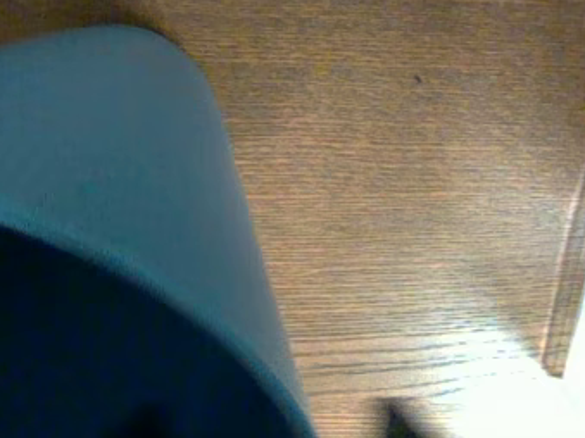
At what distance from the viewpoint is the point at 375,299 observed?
0.778 feet

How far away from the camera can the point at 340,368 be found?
0.25m

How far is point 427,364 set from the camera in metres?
0.25

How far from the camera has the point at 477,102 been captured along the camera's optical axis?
0.699 feet

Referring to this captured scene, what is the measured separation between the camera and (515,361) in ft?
0.82

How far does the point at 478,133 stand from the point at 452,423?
135 mm

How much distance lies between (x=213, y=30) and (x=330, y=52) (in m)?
0.04

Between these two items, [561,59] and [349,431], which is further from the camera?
[349,431]

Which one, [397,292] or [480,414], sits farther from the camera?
[480,414]

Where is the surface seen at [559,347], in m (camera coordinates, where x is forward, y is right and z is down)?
(0.250, 0.119, 0.057)

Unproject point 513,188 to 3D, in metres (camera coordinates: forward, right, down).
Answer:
(0.225, 0.088, -0.012)

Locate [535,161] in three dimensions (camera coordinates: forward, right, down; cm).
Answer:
(22.2, 9.5, -2.3)

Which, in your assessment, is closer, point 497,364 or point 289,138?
point 289,138

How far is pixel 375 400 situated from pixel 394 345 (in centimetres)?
3.0

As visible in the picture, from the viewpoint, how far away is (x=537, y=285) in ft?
0.79

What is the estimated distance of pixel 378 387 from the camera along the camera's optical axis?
9.90 inches

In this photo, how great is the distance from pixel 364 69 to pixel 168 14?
2.87 inches

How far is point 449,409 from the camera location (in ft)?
0.84

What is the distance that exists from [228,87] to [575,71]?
0.13 meters

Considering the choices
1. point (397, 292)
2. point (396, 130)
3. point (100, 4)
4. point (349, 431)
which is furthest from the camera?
point (349, 431)

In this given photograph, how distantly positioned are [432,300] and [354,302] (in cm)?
3.3

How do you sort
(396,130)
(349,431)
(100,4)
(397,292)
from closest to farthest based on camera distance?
(100,4) → (396,130) → (397,292) → (349,431)

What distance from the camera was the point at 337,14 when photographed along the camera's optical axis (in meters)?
0.20
